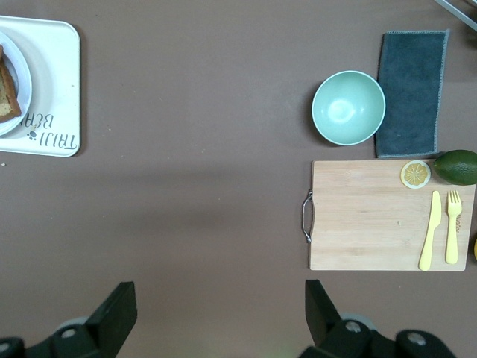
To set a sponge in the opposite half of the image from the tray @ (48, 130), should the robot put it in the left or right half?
right

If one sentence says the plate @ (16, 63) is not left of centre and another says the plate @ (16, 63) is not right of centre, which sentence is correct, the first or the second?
the second

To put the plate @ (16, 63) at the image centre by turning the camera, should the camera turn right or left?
left

